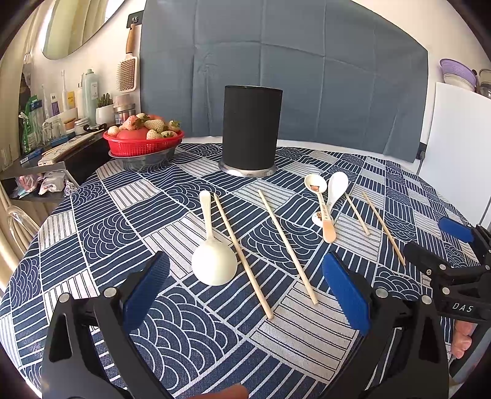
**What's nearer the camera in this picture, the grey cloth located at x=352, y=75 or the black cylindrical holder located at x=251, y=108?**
black cylindrical holder

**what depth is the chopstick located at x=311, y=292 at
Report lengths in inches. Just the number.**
6

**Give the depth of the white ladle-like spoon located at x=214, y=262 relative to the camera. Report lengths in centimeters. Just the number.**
15

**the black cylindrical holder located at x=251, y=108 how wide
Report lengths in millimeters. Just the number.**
100

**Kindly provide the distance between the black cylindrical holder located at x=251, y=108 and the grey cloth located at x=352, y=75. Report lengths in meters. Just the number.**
0.48

